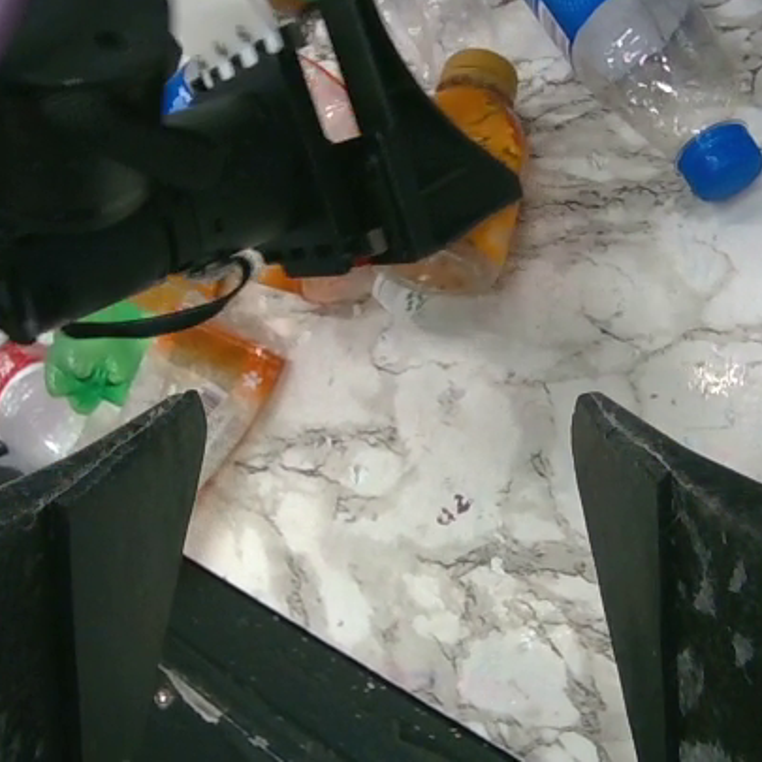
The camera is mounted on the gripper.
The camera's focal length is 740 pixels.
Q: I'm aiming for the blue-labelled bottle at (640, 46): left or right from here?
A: right
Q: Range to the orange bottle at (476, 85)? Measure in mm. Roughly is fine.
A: 354
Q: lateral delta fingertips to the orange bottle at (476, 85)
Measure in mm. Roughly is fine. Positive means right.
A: 37
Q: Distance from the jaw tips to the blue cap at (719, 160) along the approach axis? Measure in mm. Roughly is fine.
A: 156
